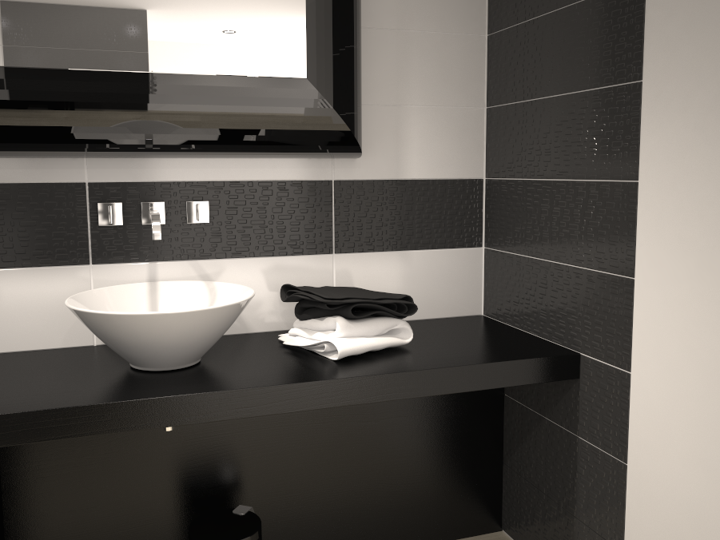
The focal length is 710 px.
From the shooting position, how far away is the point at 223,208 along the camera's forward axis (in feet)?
8.28

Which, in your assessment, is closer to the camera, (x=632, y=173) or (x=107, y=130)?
(x=632, y=173)

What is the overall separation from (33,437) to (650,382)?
1658 mm

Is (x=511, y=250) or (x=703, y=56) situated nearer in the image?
(x=703, y=56)

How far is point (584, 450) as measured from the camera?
90.9 inches

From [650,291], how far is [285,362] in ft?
3.60

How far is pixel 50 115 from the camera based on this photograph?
2.10 meters

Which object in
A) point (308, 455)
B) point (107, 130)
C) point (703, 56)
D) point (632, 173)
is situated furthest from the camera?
point (308, 455)

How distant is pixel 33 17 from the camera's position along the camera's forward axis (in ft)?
6.63

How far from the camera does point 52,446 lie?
2.27 metres

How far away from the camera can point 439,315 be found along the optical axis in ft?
9.36

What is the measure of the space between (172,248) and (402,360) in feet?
2.97

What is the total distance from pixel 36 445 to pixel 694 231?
2.04 metres

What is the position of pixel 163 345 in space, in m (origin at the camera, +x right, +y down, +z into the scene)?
(-0.56, 0.21, 2.02)

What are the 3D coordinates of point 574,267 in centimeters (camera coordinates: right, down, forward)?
(70, -1, 231)

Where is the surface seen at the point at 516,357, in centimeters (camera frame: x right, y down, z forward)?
(50, 28, 225)

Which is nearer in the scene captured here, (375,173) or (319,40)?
(319,40)

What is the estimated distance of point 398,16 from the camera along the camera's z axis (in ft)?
8.65

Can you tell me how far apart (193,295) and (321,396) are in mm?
665

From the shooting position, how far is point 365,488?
8.67 ft

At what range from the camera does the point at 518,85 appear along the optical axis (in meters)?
2.57

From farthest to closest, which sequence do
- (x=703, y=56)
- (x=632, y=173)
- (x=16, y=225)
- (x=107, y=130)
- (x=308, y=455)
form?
(x=308, y=455) → (x=16, y=225) → (x=107, y=130) → (x=632, y=173) → (x=703, y=56)

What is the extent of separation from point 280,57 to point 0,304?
122 centimetres
